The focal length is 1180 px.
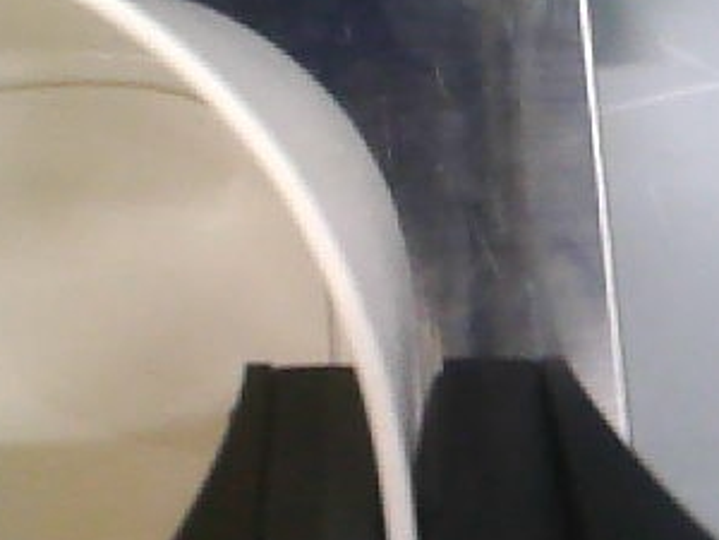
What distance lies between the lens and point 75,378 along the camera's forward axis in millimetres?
183

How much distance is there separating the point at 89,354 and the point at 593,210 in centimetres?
15.2

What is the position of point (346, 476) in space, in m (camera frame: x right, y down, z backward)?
(-0.001, 0.016, -0.095)

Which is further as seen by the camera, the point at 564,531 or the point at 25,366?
the point at 25,366

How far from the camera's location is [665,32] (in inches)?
46.78

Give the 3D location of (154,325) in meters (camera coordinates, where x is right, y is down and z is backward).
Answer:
(-0.031, 0.008, -0.184)

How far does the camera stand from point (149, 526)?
0.18 metres

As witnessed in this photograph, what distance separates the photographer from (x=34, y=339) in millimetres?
184

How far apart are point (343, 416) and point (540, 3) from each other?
0.743ft

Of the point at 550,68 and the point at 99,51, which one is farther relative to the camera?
the point at 550,68

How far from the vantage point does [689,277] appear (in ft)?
3.71

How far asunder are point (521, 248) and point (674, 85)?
94.0 cm

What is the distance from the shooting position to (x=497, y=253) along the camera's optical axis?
0.969ft

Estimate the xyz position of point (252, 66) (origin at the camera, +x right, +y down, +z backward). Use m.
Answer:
(-0.010, -0.020, -0.114)

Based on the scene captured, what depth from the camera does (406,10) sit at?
31.0 cm

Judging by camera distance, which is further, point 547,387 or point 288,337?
point 288,337

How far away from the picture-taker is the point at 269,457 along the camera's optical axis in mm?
98

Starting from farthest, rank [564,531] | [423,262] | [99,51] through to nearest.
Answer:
[423,262]
[99,51]
[564,531]

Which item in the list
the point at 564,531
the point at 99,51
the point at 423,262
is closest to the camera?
the point at 564,531

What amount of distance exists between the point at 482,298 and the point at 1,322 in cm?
13.8

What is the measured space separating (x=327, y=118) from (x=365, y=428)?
0.04m

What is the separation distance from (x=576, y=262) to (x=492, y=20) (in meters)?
0.07

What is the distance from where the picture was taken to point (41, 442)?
18.2 cm
